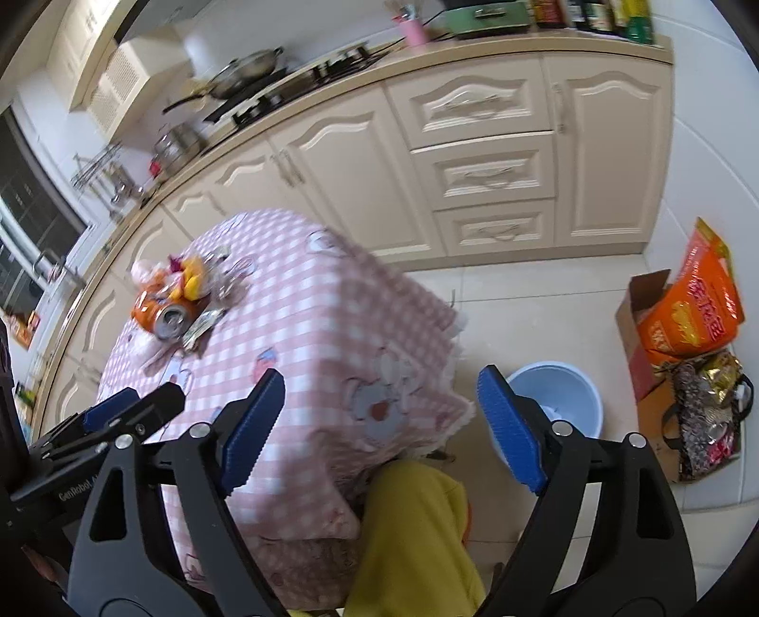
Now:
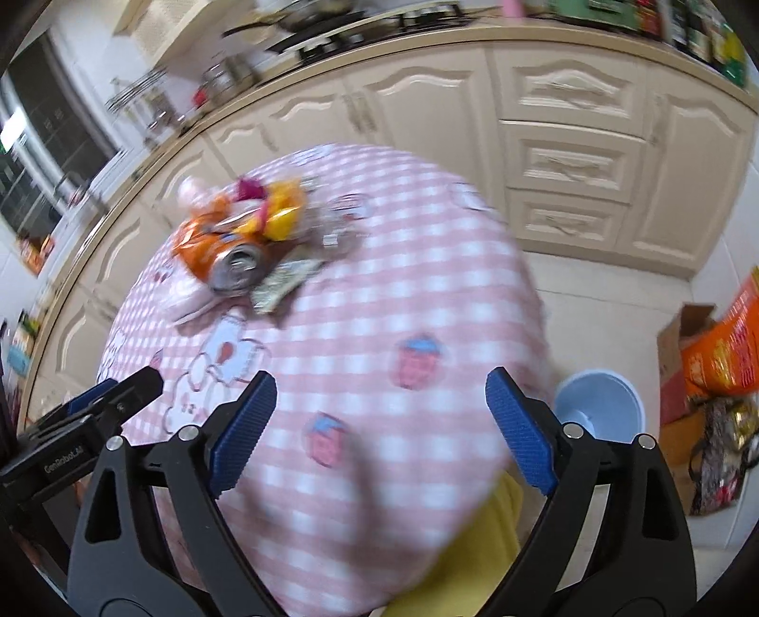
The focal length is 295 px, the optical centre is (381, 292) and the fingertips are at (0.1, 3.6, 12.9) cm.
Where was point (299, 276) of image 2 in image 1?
[210, 322]
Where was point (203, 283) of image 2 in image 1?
[153, 335]
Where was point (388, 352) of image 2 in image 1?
[250, 363]
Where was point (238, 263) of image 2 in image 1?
[173, 318]
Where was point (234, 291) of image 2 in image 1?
[173, 338]
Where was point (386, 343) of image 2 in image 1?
[250, 357]
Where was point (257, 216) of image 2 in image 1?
[179, 284]
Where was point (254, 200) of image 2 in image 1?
[179, 272]
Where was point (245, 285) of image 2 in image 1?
[179, 333]
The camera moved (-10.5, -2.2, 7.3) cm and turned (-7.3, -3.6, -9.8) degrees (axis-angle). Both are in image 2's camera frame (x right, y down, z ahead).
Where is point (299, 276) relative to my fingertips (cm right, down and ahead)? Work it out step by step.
Match in image 1: (210, 322)
Lens distortion: too large to triangulate
Depth ~ 21.7 cm
Right of the camera ~ -6.2 cm
Down from the camera ~ -1.2 cm
From the fingertips = (right, down, depth) - fingertips = (-6.2, -1.2, 21.7) - (0.1, 3.6, 12.9) = (-6.3, -4.8, 8.8) cm
If I closed now, would that point be between the fingertips? no
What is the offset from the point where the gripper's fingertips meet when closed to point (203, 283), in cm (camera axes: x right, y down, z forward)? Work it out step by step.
Match in image 1: (153, 335)
Lens distortion: too large to triangulate
Depth ~ 19.8 cm
Right of the camera ~ -13.8 cm
Down from the camera ~ -0.7 cm
From the fingertips = (right, down, depth) - fingertips = (-13.8, -0.7, 19.8) - (0.1, 3.6, 12.9) = (-13.9, -4.3, 6.9) cm
If I closed now, would that point be between the fingertips? no
